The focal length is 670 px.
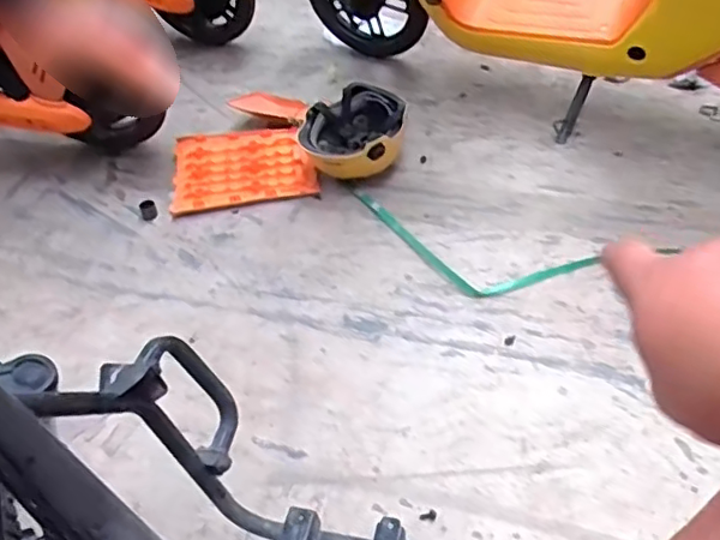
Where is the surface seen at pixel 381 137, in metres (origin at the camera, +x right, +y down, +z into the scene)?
(0.045, -0.285, 1.443)

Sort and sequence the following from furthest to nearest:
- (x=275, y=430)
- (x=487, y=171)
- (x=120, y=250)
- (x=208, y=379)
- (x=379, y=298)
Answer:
1. (x=487, y=171)
2. (x=120, y=250)
3. (x=379, y=298)
4. (x=275, y=430)
5. (x=208, y=379)

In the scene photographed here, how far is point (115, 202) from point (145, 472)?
725 mm

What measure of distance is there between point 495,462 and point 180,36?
1586mm

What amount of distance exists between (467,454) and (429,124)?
3.186 feet

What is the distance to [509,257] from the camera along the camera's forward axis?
4.296 feet

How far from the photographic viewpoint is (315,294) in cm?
129.7

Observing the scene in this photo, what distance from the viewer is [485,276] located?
130.1 cm

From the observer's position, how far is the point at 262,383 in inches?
45.72

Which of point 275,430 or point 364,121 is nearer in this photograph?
point 275,430

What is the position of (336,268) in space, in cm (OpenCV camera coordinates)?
(-4.7, -0.4, 135.1)

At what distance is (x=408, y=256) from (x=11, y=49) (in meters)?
0.990

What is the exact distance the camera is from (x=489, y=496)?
3.261 feet

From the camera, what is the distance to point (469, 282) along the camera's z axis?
130.1 cm

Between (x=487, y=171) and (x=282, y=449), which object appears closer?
(x=282, y=449)

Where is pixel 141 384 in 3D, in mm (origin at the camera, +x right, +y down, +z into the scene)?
(-188, 98, 575)

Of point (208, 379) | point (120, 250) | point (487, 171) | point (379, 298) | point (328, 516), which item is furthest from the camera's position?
point (487, 171)

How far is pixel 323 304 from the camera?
1.280 meters

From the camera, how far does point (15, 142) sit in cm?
163.7

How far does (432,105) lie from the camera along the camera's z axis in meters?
1.812

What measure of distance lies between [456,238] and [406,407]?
435mm

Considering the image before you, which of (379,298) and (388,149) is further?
(388,149)

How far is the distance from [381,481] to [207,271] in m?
0.581
